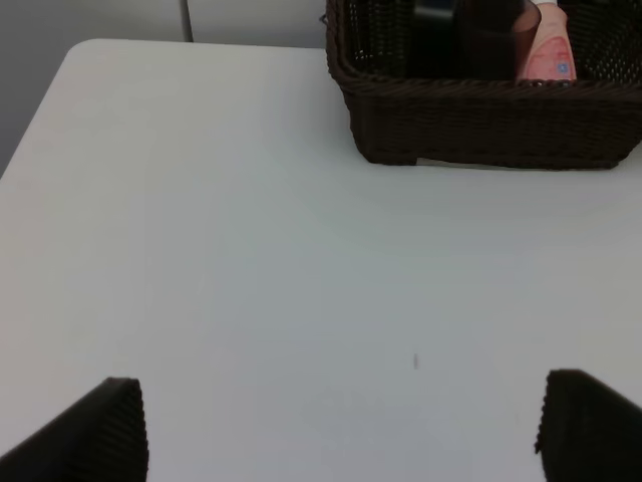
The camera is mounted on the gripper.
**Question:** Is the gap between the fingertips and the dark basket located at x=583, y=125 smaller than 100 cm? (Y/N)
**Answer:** Y.

